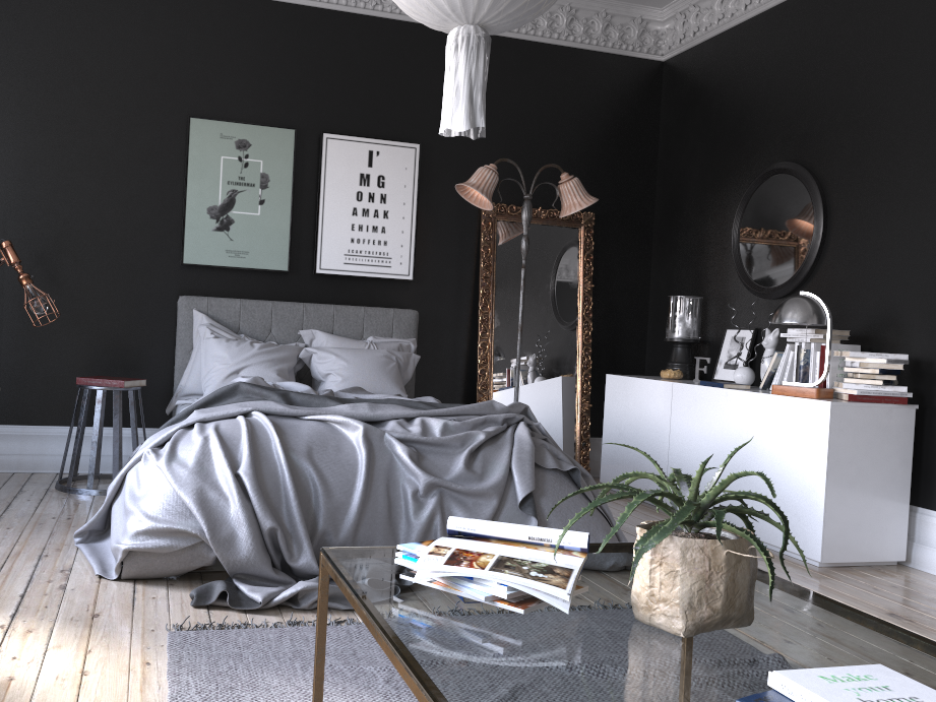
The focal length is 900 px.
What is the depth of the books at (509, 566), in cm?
191.7
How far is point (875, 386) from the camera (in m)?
4.925
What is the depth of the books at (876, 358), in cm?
494.2
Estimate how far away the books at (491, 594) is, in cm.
194.1
